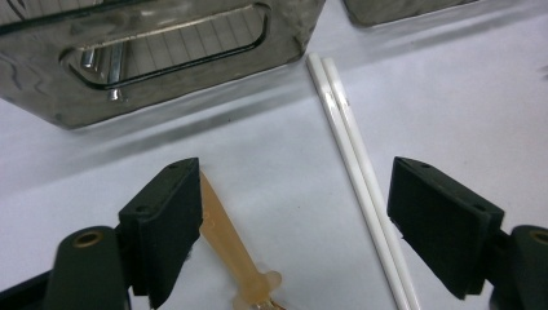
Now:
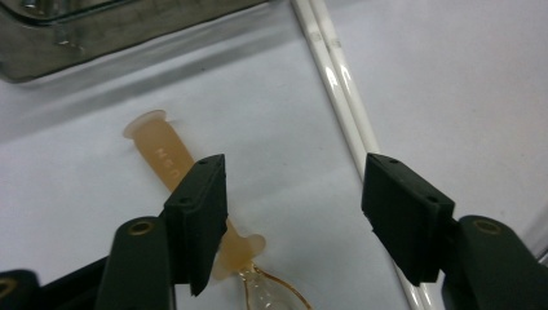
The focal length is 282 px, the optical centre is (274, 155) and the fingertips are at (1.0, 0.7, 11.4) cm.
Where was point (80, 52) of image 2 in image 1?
[126, 104]
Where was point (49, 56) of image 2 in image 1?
[100, 108]
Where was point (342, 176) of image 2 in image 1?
[350, 218]
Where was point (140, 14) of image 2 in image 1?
[178, 74]
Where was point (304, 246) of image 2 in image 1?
[315, 282]
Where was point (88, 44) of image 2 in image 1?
[133, 98]
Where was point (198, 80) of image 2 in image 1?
[225, 130]
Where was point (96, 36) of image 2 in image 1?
[140, 92]
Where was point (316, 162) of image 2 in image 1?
[326, 205]
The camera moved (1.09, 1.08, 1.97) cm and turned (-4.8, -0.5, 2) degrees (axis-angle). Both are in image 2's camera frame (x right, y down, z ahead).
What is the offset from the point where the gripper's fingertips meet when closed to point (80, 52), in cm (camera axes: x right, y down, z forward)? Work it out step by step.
Same point in image 1: (126, 104)
Lens distortion: small
Without the rotation = (126, 104) rotated by (4.8, 0.5, -2) degrees = (124, 85)
Disparity in x = 124 - 80 = 44 px
Pixels from centre = 124 - 274 = -150 px
Depth = (focal length * move right - pixels from centre * move ahead) / disparity = (282 * 1.09 - (-150) * 1.97) / 44 = (307.38 - (-295.5)) / 44 = 602.88 / 44 = 13.7 cm
Right of the camera = (x - centre x) * depth / focal length = (80 - 274) * 13.7 / 282 = -9.4 cm
Down from the camera = (y - centre y) * depth / focal length = (52 - 155) * 13.7 / 282 = -5.0 cm
From the fingertips = (right, down, depth) - fingertips = (-9.4, -5.0, 13.7) - (1.0, 0.7, 11.4) = (-10.4, -5.7, 2.3) cm
Between the fingers? no
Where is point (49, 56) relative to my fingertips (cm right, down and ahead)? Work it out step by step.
Same point in image 1: (100, 108)
Lens distortion: small
Without the rotation = (100, 108) rotated by (4.8, 0.5, -2) degrees = (99, 90)
Disparity in x = 99 - 49 = 50 px
Pixels from centre = 99 - 274 = -175 px
Depth = (focal length * move right - pixels from centre * move ahead) / disparity = (282 * 1.09 - (-175) * 1.97) / 50 = (307.38 - (-344.75)) / 50 = 652.13 / 50 = 13.0 cm
Right of the camera = (x - centre x) * depth / focal length = (49 - 274) * 13.0 / 282 = -10.4 cm
Down from the camera = (y - centre y) * depth / focal length = (56 - 155) * 13.0 / 282 = -4.6 cm
From the fingertips = (right, down, depth) - fingertips = (-10.4, -4.6, 13.0) - (1.0, 0.7, 11.4) = (-11.4, -5.3, 1.6) cm
Between the fingers? no
